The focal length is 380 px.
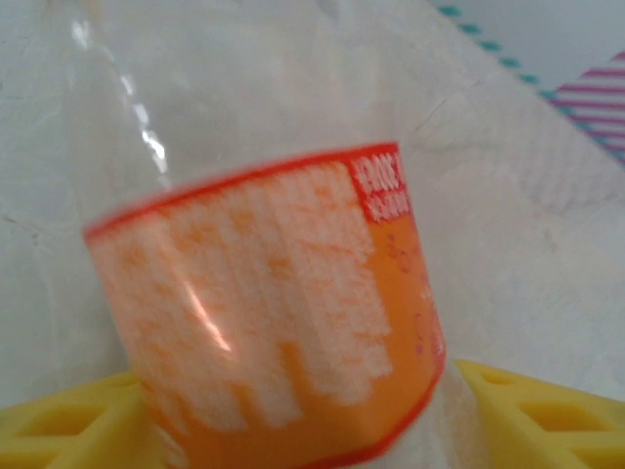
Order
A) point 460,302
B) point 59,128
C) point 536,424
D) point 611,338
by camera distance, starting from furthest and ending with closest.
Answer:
point 611,338
point 460,302
point 59,128
point 536,424

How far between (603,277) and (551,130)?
0.064 meters

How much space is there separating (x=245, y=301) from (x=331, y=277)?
0.014 meters

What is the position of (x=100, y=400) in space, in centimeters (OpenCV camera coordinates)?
(-3.8, 3.0, 7.0)

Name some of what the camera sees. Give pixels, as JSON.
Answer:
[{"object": "clear plastic bottle", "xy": [273, 313]}]

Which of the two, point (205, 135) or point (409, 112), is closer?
point (205, 135)

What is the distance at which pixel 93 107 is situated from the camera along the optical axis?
10.1 cm

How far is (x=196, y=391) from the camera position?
0.060 metres

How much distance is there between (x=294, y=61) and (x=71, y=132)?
70mm

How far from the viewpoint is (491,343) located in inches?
5.20

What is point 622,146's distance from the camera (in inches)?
7.29

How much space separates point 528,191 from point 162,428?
5.89 inches

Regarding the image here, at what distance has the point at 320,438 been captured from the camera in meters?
0.060

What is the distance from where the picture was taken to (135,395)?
71 millimetres

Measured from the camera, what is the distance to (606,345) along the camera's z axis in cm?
15.1

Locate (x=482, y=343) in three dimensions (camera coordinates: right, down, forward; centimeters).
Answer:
(6.0, 3.7, 13.1)

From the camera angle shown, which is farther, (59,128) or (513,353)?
(513,353)

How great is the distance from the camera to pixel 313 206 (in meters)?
0.062
